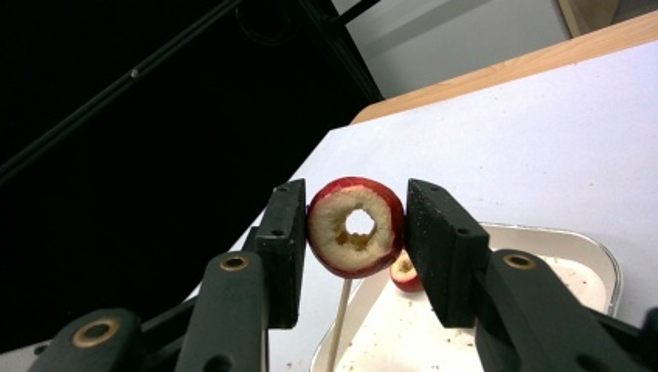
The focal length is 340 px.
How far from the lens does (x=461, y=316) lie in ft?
0.234

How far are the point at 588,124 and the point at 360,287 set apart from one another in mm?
212

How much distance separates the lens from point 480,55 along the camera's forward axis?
1.407 meters

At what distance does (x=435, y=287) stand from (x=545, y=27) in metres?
1.514

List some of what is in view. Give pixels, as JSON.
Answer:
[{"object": "cored red fruit ring", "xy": [356, 227]}]

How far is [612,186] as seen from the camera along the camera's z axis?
0.675 feet

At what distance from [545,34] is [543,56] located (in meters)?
1.101

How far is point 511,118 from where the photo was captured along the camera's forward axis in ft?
1.045

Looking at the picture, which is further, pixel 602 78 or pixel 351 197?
pixel 602 78

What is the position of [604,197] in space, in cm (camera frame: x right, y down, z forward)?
(16.8, 0.7, 20.3)

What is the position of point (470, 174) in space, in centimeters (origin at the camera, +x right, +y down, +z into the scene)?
(12.6, -1.0, 29.7)

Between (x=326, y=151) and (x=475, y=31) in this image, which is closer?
(x=326, y=151)

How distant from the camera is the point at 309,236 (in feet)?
0.282

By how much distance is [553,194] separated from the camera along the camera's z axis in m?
0.228

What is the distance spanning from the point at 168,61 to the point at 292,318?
4.005 ft

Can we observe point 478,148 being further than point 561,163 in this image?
Yes

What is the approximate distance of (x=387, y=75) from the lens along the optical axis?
1.692m

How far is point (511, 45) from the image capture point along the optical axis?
4.348 feet
